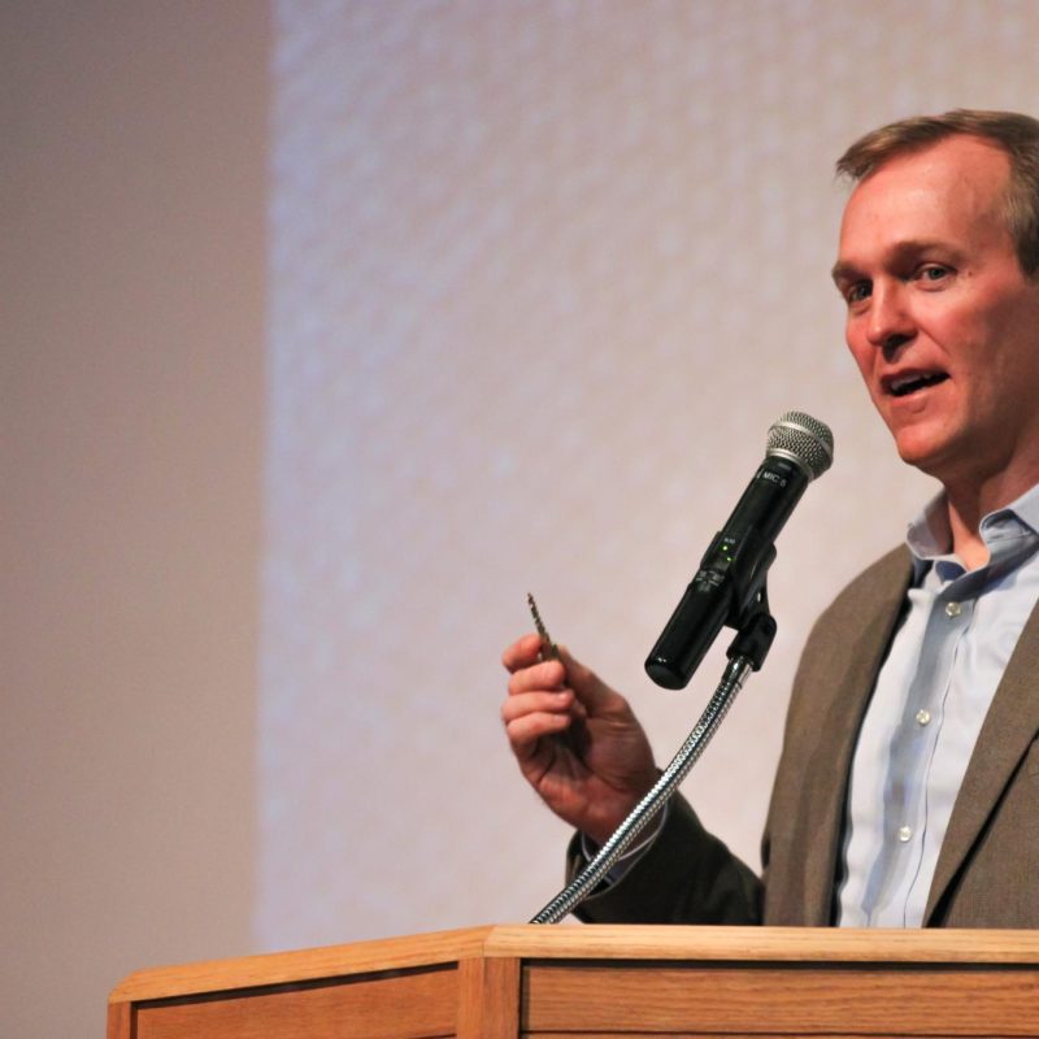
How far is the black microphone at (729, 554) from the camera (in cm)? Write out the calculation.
Edges: (821, 421), (675, 691)
True size parallel to the image plane ~ 21.2 cm
Apparent size = sqrt((821 - 675)**2 + (691 - 421)**2) = 307 px
Focal length ~ 9520 px
Distance = focal length * true size / apparent size = 9520 * 21.2 / 307 = 657.4 cm
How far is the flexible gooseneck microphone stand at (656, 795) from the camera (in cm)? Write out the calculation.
Edges: (769, 612), (552, 924)
True size parallel to the image plane ~ 26.1 cm
Apparent size = sqrt((769 - 552)**2 + (924 - 612)**2) = 380 px
Distance = focal length * true size / apparent size = 9520 * 26.1 / 380 = 653.9 cm
